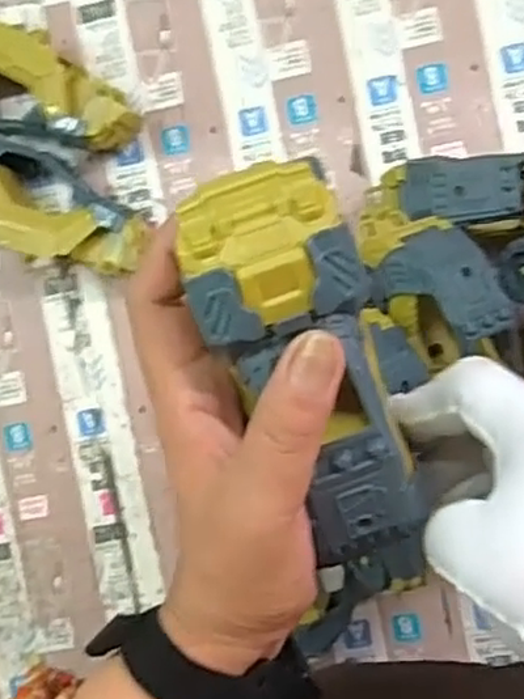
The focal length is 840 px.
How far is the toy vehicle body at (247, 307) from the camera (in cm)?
29.2
